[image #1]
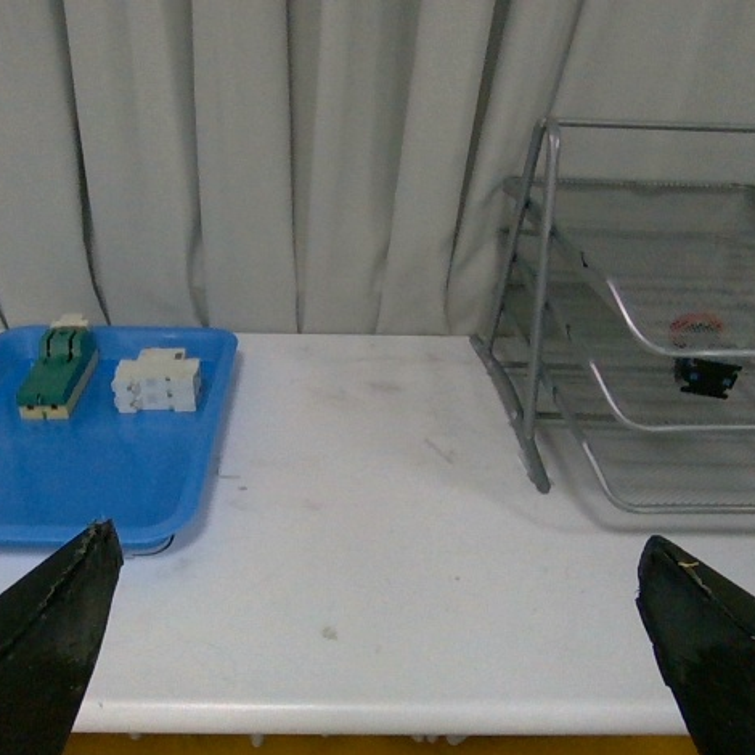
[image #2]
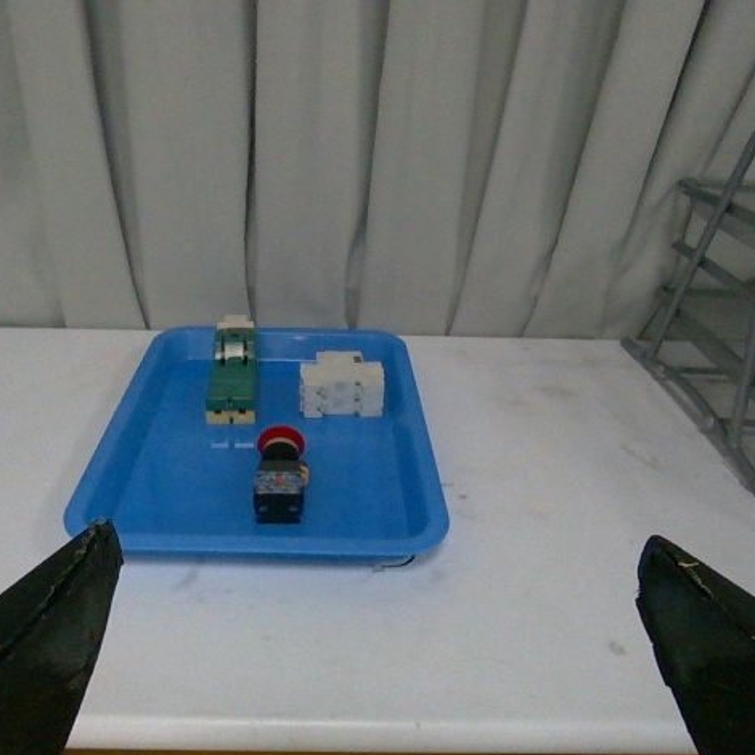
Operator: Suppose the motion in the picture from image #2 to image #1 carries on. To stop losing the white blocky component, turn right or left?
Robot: left
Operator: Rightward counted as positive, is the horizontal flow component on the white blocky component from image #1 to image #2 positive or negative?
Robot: positive
